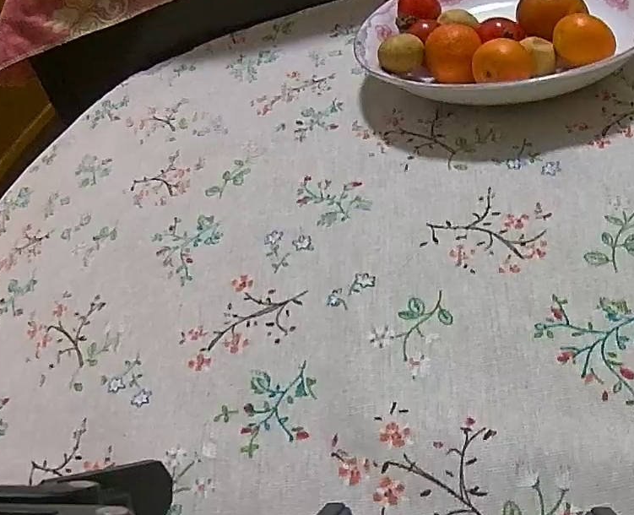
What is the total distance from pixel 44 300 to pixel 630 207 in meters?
0.317

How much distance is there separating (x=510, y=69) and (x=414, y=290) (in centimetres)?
13.3

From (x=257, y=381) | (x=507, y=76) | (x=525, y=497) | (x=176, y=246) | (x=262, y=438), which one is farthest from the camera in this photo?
(x=176, y=246)

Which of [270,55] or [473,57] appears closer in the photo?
[473,57]

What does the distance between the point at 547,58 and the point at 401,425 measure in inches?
8.50

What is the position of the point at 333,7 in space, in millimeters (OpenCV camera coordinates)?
(5, -207, 494)

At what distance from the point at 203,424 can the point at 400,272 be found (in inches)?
4.06

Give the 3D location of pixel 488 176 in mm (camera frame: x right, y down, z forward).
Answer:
(80, -40, 292)

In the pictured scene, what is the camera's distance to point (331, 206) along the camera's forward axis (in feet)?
1.032

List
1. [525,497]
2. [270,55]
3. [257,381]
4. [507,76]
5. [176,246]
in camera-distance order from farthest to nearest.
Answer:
1. [270,55]
2. [176,246]
3. [507,76]
4. [257,381]
5. [525,497]

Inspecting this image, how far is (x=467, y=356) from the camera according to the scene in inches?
8.82

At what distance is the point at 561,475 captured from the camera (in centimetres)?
17.7

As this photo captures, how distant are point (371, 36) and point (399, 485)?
0.282 m

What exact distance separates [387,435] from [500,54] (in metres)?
0.202

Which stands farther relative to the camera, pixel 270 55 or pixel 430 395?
pixel 270 55

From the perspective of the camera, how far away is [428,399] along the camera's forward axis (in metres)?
0.216

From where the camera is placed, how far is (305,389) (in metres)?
0.240

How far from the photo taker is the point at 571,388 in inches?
7.83

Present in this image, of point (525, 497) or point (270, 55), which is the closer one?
point (525, 497)

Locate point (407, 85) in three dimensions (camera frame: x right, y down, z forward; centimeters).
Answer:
(4.3, -8.9, 31.4)

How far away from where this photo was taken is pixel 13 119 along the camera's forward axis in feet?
3.141

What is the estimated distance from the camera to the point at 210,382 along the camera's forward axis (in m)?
0.260

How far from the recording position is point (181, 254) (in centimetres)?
33.0
